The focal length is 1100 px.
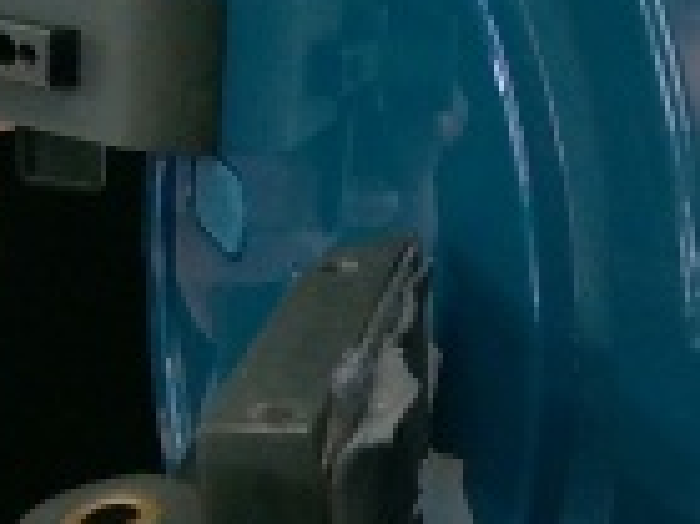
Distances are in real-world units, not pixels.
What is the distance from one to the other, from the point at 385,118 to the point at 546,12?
0.030 metres

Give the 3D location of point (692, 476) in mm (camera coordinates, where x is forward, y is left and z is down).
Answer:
(72, -23, 15)

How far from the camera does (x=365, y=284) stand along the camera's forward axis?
8.6 centimetres

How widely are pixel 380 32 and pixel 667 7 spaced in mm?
42

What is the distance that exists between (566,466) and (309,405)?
2.6 cm

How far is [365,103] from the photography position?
12.0cm

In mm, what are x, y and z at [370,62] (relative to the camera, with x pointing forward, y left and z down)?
(118, -3, -21)

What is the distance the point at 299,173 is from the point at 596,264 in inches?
2.77

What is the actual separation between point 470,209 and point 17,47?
9.0 cm

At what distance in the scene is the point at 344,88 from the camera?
0.126 m

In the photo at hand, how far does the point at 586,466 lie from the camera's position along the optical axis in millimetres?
83

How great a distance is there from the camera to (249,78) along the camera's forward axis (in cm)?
16.5

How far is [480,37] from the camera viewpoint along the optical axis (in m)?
0.094

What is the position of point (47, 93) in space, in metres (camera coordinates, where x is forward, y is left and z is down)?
(0.168, 0.041, -0.024)

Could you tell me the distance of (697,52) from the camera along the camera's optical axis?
0.076 meters

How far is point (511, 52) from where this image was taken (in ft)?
0.297

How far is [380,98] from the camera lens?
0.377 ft
